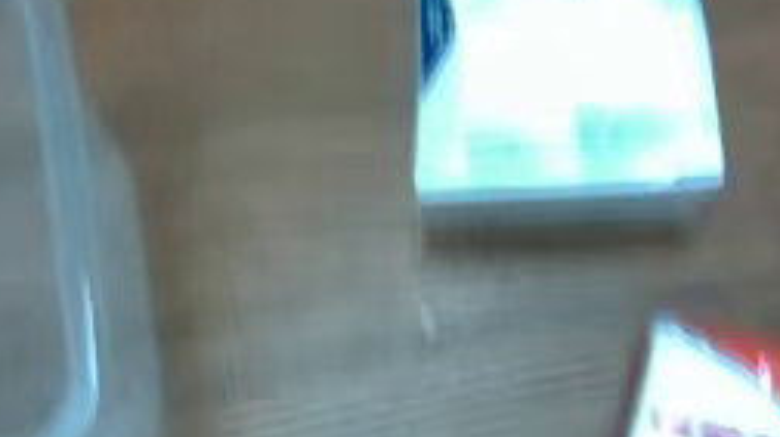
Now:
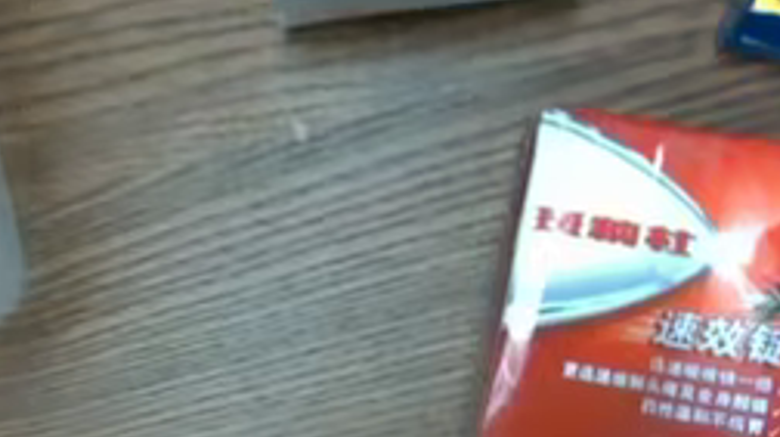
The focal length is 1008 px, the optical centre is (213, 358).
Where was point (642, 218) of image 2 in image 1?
[747, 427]
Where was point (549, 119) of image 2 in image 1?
[663, 327]
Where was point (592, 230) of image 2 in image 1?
[701, 434]
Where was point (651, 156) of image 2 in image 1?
[758, 371]
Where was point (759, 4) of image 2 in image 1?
out of view
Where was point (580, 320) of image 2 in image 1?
out of view
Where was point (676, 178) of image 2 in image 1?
out of view
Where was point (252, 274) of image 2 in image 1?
out of view
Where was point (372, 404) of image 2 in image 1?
out of view
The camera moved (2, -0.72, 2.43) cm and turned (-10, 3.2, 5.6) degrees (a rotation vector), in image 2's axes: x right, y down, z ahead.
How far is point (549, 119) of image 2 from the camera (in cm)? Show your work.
Match in image 1: (663, 327)
Lens distortion: small
With the camera's turn undone = (663, 327) rotated by (10, -3.2, -5.6) degrees = (593, 110)
Parallax in x = 593 − 549 = 44 px
Pixels from centre = 593 − 213 = 380 px
Depth = (focal length × move right − pixels from centre × move ahead) ÷ parallax = (1008 × 2 − 380 × 2.43) ÷ 44 = (2016 − 923.4) ÷ 44 = 1092.6 ÷ 44 = 24.8 cm
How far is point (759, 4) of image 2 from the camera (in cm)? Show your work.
Match in image 1: out of view, so can't triangulate
Estimated depth ≈ 23.3 cm
